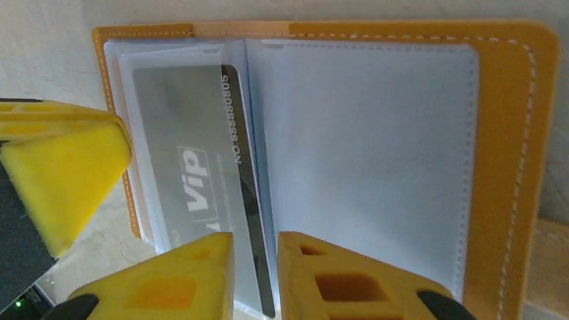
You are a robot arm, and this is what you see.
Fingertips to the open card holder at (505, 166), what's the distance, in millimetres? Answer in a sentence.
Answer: The gap from the gripper tips to the open card holder at (505, 166) is around 59 millimetres.
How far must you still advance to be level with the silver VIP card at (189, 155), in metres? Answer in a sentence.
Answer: Along where the gripper points, the separation between its tips and the silver VIP card at (189, 155) is 0.048 metres.
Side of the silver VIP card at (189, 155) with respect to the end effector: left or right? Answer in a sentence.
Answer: The lateral correction needed for the silver VIP card at (189, 155) is to the left.
